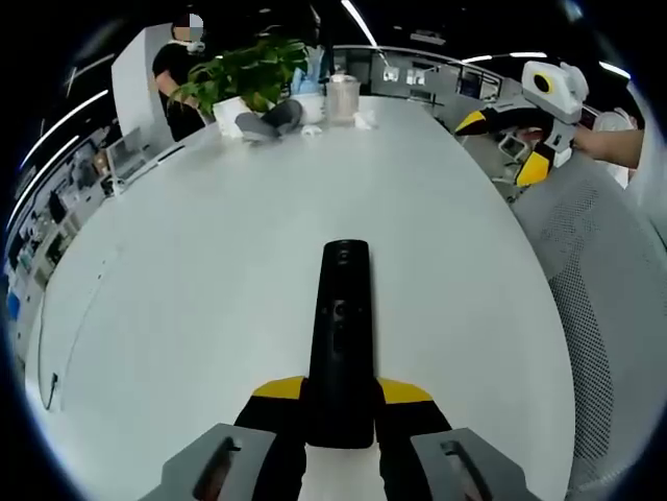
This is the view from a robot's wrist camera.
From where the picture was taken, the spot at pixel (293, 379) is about 10.0 cm away.
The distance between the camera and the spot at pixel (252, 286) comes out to 17.0 cm.
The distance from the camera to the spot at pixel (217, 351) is 13.3 cm.
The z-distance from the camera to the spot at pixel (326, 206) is 23.8 cm.
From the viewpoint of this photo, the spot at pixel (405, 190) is 26.1 cm away.
